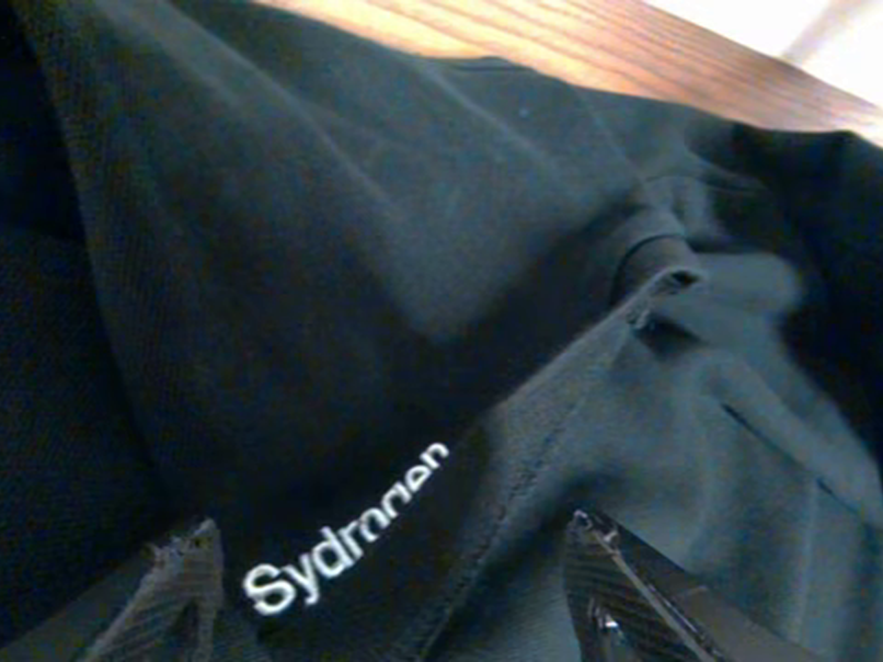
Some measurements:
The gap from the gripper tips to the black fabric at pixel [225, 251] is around 7.0 centimetres.
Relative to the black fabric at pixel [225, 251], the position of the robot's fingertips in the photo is lower.
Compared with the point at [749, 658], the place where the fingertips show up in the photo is higher.
